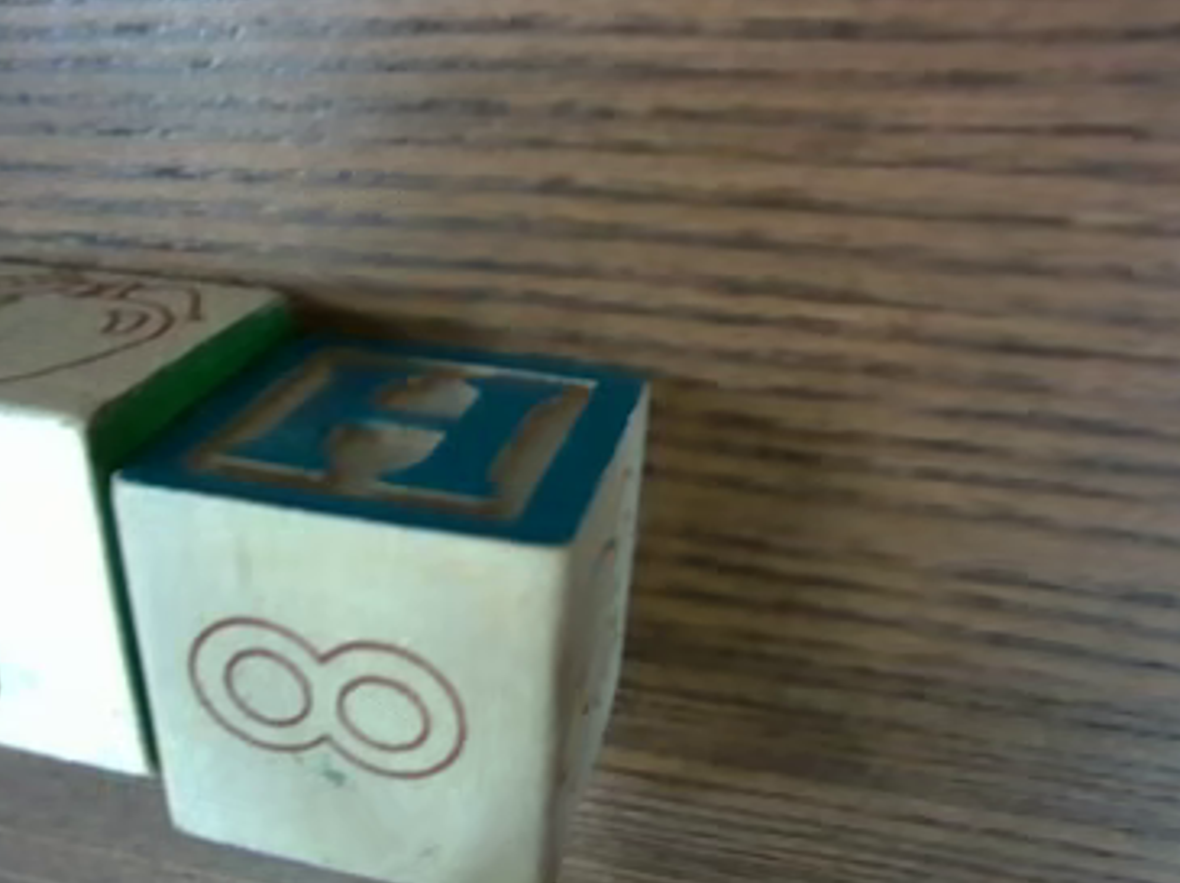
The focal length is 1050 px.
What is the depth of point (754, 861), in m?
0.106
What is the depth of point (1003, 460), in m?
0.079
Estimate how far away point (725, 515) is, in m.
0.087
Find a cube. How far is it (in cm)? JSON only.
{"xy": [376, 512], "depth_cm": 6.1}
